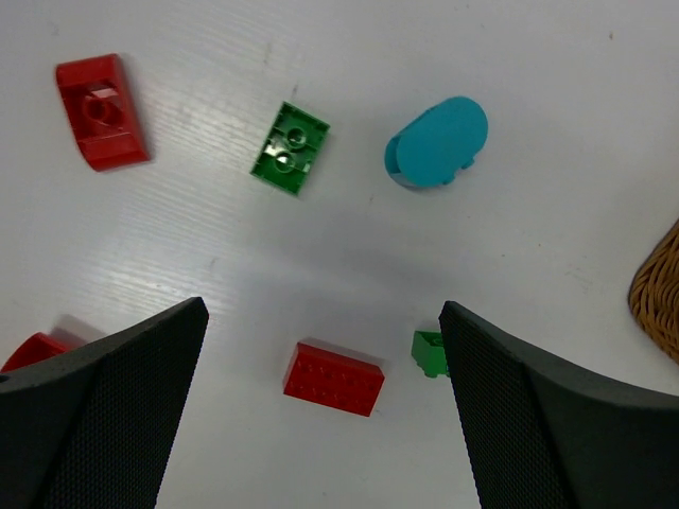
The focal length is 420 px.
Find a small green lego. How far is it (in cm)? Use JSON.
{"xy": [429, 353], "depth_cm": 27.4}
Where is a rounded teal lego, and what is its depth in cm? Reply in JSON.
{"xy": [438, 143], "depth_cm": 24.7}
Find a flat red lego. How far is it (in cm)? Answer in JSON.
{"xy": [333, 379], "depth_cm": 27.8}
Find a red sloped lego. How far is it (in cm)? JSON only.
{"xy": [102, 109], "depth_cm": 23.4}
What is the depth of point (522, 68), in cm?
27.8
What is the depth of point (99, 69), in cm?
22.7
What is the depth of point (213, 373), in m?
0.284
